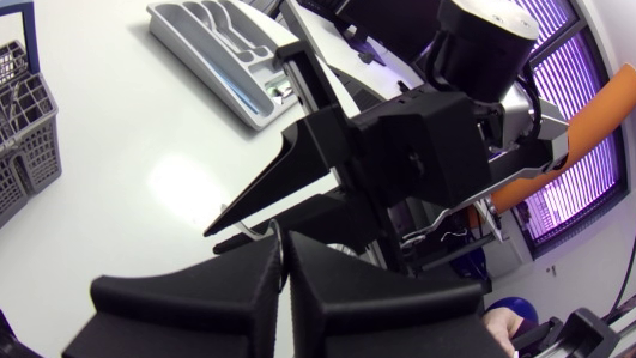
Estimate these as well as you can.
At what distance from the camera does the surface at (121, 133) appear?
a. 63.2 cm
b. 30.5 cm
b.
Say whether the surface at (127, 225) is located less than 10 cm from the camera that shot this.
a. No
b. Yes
a.
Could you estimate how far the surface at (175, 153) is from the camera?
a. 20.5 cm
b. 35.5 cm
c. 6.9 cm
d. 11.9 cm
b.
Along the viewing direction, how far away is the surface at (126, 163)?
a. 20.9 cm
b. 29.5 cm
b.
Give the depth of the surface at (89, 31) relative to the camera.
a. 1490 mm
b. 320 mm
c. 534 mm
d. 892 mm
b.
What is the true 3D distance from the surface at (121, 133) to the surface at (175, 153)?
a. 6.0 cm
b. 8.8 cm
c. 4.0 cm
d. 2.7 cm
b.
